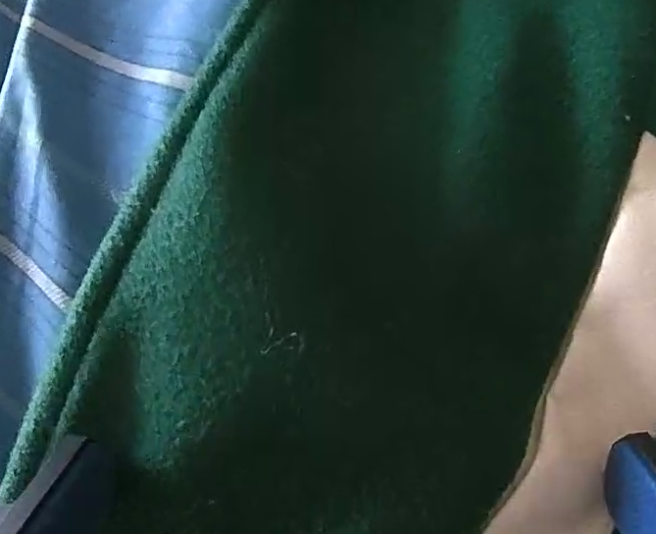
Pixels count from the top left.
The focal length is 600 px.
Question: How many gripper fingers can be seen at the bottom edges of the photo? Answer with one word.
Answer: Two

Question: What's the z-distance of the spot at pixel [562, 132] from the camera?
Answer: Roughly 0.116 metres.

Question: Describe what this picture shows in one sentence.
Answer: A close-up of dark green fuzzy fabric with a seamed edge, lying beside blue cloth with pale stripes on the left and a smooth tan surface on the right, with dark blue gripper fingertips at the lower corners.

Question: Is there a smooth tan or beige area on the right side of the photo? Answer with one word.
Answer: Yes

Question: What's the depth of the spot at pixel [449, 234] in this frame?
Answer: I'd estimate 0.117 metres.

